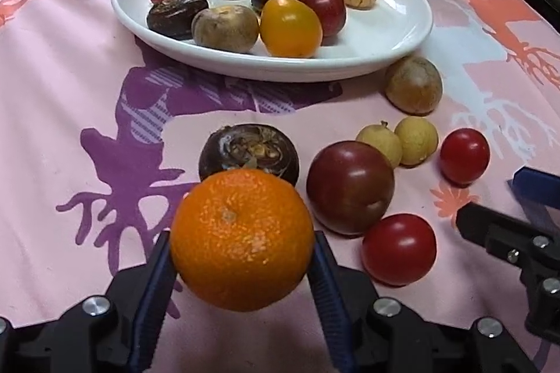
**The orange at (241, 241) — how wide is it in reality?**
roughly 42 mm

